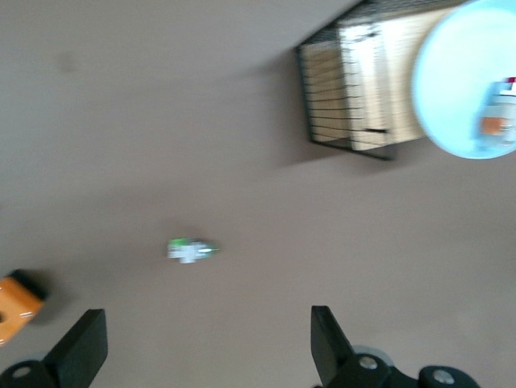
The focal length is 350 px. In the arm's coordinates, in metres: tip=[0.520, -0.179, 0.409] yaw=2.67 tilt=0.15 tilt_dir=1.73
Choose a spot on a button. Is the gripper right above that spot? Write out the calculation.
Button: at (496, 118)
Spot straight below the gripper: (203, 169)
Gap right in the image ~ 0.350 m
Gap up in the image ~ 0.079 m
Image right, in the arm's axes = (cos(yaw), sin(yaw)) = (cos(2.67), sin(2.67)) = (-0.891, 0.454)
Image up, in the arm's axes = (-sin(yaw), cos(yaw)) = (-0.454, -0.891)
Move = gap right * image right + gap up * image up = 0.350 * (-0.891, 0.454) + 0.079 * (-0.454, -0.891) = (-0.348, 0.089) m
Target = tip + move = (0.520, -0.179) + (-0.348, 0.089) = (0.172, -0.090) m
Distance to move = sqrt((-0.348)**2 + 0.089**2) = 0.359 m
Lined up (within 0.02 m)? 0.359 >= 0.02, so no
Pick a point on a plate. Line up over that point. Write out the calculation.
Plate: at (457, 81)
Spot straight below the gripper: (203, 169)
Gap right in the image ~ 0.307 m
Gap up in the image ~ 0.124 m
Image right, in the arm's axes = (cos(yaw), sin(yaw)) = (cos(2.67), sin(2.67)) = (-0.891, 0.454)
Image up, in the arm's axes = (-sin(yaw), cos(yaw)) = (-0.454, -0.891)
Move = gap right * image right + gap up * image up = 0.307 * (-0.891, 0.454) + 0.124 * (-0.454, -0.891) = (-0.330, 0.029) m
Target = tip + move = (0.520, -0.179) + (-0.330, 0.029) = (0.190, -0.150) m
Distance to move = sqrt((-0.330)**2 + 0.029**2) = 0.331 m
Lined up before the move (within 0.02 m)? 0.331 >= 0.02, so no
